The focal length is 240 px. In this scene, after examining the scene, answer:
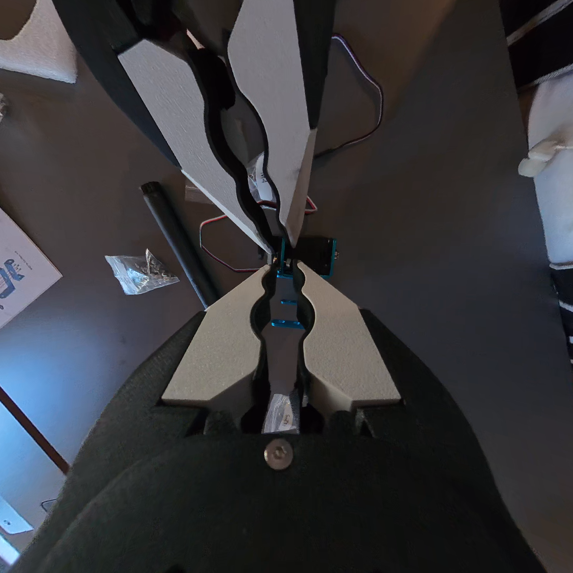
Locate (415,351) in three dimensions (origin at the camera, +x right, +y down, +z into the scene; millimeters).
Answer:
(114, 58, 213)

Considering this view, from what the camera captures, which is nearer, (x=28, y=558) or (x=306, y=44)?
(x=28, y=558)

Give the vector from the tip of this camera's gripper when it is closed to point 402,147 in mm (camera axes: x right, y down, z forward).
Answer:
(82, -83, 16)

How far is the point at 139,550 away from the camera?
0.128ft

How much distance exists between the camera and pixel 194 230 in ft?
0.680

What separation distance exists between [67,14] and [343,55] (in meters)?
0.149

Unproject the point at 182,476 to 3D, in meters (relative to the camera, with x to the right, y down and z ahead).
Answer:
(-0.020, 0.037, 0.047)

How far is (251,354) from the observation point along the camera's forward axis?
0.077 m

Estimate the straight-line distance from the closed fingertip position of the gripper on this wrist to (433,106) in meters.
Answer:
0.144

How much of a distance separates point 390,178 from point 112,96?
0.544 feet

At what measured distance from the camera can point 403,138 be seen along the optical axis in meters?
0.168

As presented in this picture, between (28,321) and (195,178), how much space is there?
295mm

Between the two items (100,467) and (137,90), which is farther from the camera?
(137,90)

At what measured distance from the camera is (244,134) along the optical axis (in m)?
0.180

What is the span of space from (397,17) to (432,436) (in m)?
0.225

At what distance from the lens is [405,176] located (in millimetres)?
174

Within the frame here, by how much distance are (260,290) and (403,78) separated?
0.171 meters

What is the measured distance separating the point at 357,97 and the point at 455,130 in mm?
69

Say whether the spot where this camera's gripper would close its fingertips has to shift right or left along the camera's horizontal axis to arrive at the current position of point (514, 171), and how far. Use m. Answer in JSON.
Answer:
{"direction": "right", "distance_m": 0.156}

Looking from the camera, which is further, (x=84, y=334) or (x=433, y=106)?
(x=84, y=334)

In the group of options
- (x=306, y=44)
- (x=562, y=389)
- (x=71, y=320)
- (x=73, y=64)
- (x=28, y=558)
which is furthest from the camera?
(x=71, y=320)

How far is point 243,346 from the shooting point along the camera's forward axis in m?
0.080

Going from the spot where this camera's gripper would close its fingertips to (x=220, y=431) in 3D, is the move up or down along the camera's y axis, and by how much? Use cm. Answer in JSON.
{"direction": "down", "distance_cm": 4.9}

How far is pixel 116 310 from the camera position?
0.243 metres

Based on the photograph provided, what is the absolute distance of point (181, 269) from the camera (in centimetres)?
22.0

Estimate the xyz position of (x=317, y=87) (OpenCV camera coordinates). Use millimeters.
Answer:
(12, -73, 88)

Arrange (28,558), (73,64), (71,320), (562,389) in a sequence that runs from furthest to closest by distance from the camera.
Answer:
1. (71,320)
2. (562,389)
3. (73,64)
4. (28,558)
